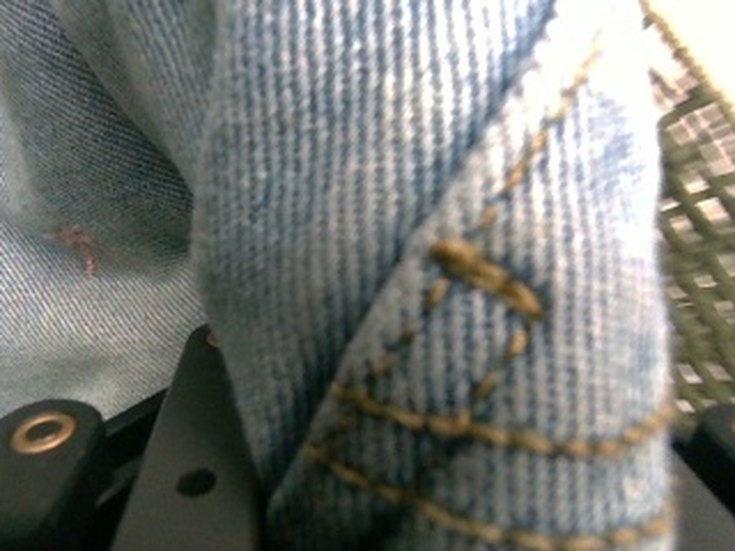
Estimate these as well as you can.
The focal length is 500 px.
Q: How far away does point column 690, row 184 sit from the point where this was shot?
A: Approximately 159 mm.
Q: Please tell me the depth of point column 49, row 474 as seen from the camera.
A: Approximately 59 mm.
Q: What is the depth value of point column 398, row 168?
A: Approximately 54 mm.
Q: Determine whether point column 726, row 458 or point column 692, row 141 is closer to the camera.
A: Point column 726, row 458.
